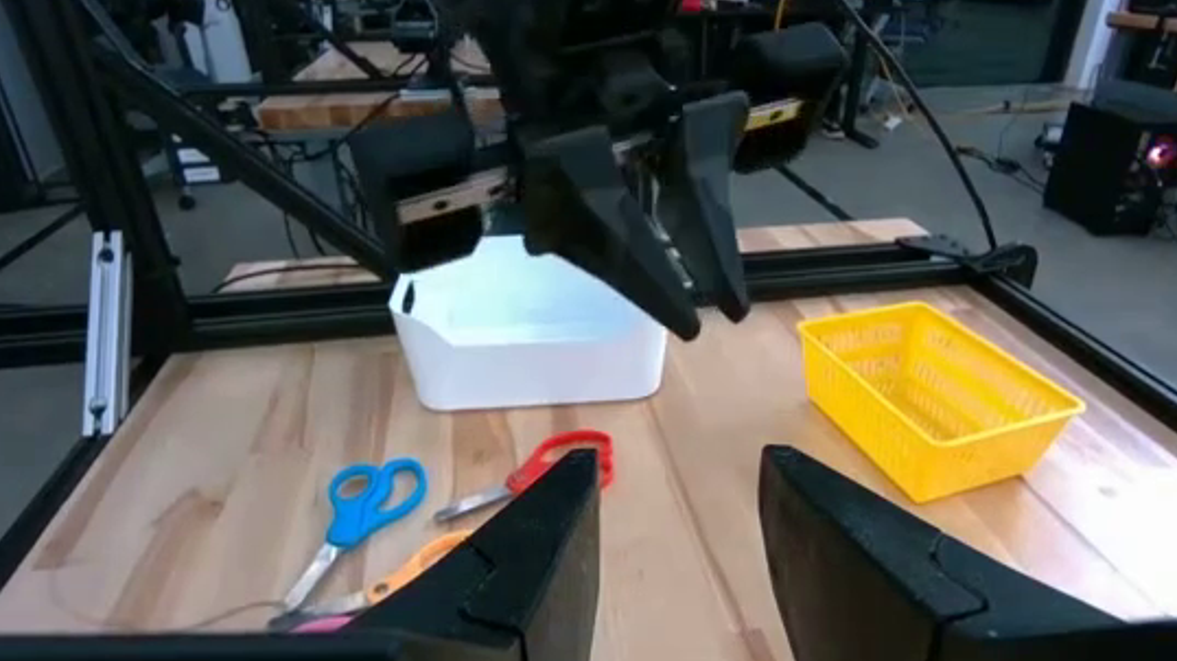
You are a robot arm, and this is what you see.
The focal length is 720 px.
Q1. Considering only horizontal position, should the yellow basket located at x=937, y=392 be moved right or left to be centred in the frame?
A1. left

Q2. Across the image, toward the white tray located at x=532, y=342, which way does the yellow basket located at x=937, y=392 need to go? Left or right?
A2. left

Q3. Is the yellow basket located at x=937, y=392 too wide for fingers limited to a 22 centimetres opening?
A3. nope

